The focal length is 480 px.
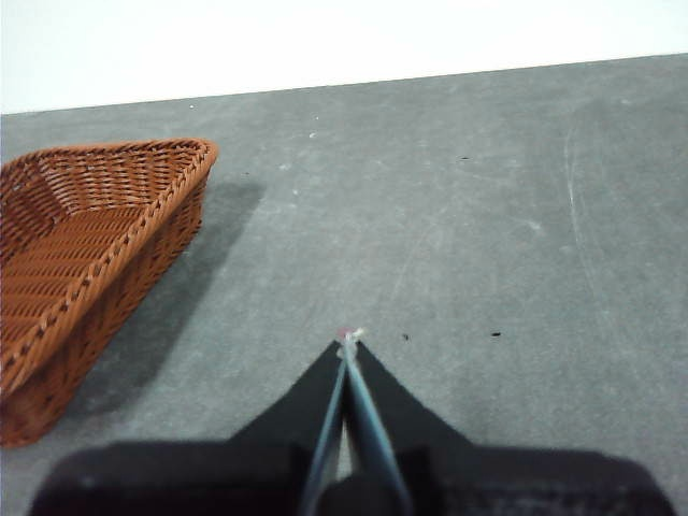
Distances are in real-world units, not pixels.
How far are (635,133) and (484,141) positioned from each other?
140 millimetres

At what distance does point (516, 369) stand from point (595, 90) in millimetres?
443

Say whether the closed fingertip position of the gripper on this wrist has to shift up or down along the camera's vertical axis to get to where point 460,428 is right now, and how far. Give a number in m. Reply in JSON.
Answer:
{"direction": "down", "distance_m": 0.058}

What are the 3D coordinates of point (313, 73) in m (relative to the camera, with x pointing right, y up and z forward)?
(-0.057, 0.265, 0.704)

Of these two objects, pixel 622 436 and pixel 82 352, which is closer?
pixel 622 436

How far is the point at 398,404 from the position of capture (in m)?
0.092

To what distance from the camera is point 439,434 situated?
82 mm

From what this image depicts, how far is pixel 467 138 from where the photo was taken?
50.9cm

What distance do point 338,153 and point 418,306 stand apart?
260mm

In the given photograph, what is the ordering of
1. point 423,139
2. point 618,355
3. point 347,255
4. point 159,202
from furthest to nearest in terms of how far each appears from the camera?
point 423,139 > point 347,255 > point 159,202 > point 618,355

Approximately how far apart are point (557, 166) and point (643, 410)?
258 millimetres

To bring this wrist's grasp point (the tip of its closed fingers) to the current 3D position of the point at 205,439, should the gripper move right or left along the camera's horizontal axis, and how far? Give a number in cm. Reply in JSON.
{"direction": "left", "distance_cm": 7.4}

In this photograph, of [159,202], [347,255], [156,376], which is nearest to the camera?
[156,376]

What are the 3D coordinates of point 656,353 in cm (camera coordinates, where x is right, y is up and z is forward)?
(16.1, -5.1, 25.9)

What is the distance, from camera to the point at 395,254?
14.03 inches

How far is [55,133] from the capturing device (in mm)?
675

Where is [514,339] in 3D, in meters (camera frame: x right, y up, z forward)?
(0.093, -0.047, 0.278)

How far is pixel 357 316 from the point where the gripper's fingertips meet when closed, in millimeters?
174

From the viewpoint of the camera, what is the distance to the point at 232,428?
251 millimetres

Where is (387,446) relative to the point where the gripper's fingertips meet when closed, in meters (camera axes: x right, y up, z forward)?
(0.006, -0.005, -0.055)

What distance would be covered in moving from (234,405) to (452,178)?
0.916 feet

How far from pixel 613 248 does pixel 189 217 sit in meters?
0.312

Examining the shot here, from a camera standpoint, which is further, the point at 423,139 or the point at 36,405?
the point at 423,139

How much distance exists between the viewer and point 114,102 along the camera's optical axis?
2.480ft

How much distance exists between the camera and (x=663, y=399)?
0.775 feet

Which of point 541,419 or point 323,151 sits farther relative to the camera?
point 323,151

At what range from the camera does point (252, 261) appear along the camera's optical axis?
0.369m
